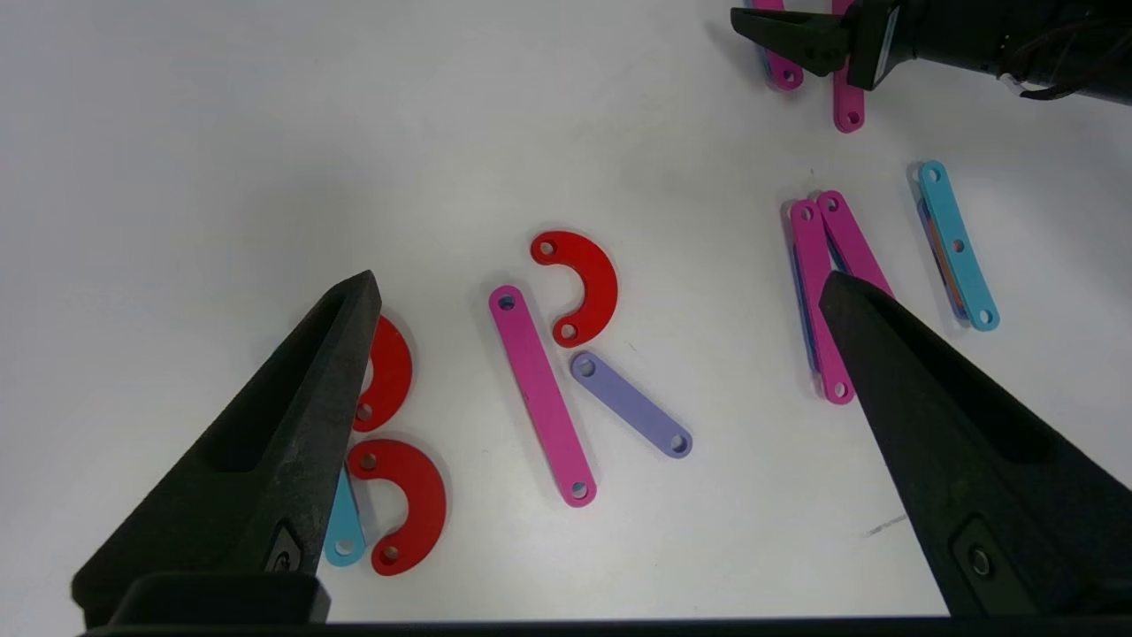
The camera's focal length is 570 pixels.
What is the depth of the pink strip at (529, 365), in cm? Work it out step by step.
True size ≈ 13.1 cm
Endpoints: (500, 288), (584, 505)
Size in the image = sqrt((584 - 500)^2 + (505 - 288)^2) = 233 px
Distance = focal length * true size / size in the image = 570 * 13.1 / 233 = 32.0 cm
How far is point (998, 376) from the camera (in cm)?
38.5
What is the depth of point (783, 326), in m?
0.361
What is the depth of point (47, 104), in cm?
30.3
